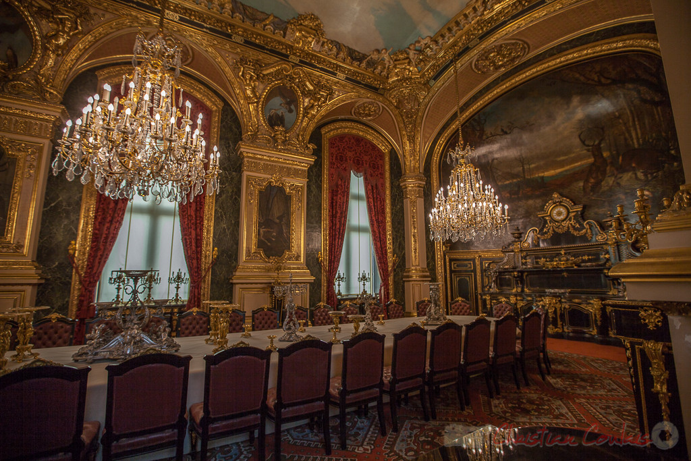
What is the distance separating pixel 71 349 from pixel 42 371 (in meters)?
1.85

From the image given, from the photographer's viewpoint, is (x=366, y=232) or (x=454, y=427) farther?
(x=366, y=232)

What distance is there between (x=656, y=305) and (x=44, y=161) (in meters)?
7.16

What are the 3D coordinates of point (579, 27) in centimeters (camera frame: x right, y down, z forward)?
(477, -413, 638)

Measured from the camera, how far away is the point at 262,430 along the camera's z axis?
2.38 metres

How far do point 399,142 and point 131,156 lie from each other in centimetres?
698

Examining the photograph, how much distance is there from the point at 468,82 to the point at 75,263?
30.0ft

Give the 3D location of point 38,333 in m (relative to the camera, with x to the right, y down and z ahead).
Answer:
(-3.46, 1.16, 3.54)

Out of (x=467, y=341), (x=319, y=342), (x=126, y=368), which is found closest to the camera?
(x=126, y=368)

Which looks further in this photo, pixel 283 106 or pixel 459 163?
pixel 283 106

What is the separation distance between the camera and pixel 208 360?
2197 millimetres

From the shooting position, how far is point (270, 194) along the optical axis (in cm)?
674

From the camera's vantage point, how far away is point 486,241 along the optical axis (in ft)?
29.1

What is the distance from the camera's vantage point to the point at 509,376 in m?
4.65

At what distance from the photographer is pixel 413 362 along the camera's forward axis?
3166 mm

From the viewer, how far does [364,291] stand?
12.7ft

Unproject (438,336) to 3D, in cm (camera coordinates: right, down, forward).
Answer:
(101, 115, 340)

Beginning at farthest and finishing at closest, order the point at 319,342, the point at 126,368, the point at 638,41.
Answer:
the point at 638,41 > the point at 319,342 > the point at 126,368

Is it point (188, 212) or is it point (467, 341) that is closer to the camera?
point (467, 341)

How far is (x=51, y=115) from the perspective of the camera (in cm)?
496

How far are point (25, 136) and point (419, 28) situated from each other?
289 inches

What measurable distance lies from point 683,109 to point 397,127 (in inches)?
291

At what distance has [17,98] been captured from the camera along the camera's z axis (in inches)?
186
